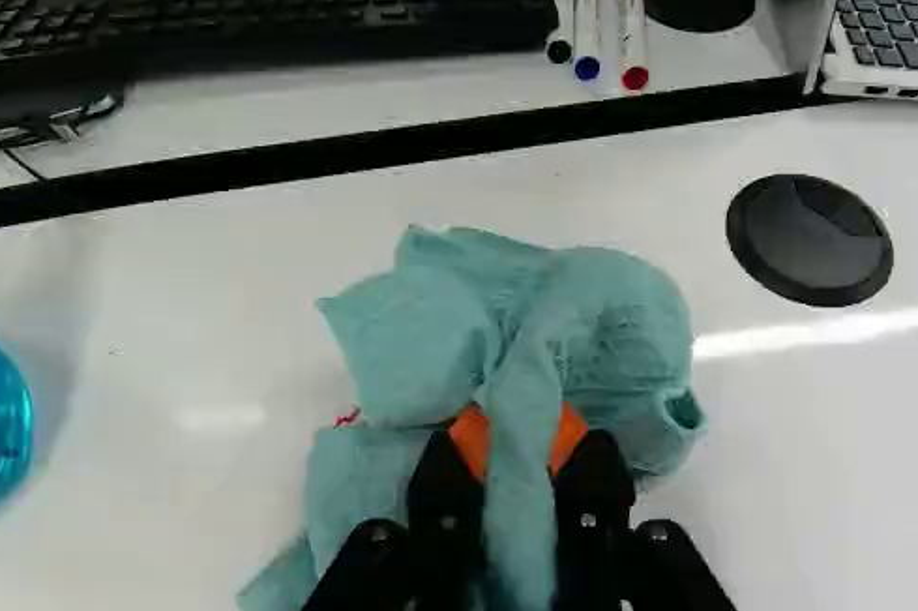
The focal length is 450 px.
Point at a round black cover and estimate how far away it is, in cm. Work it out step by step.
Pixel: (808, 238)
Edges: (729, 240), (890, 240)
Size in pixels = 890 - 729 = 161 px
Actual size ≈ 8.9 cm
Distance from the camera = focal length · actual size / size in pixels = 450 · 8.9 / 161 = 24.9 cm
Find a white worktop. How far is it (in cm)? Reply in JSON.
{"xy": [873, 589], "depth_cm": 18.3}
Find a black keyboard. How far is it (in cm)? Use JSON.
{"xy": [276, 8], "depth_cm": 28.3}
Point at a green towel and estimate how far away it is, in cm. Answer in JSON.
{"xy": [602, 317], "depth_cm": 14.7}
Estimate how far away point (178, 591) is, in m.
0.18
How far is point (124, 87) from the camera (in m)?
0.29
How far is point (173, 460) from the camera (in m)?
0.21
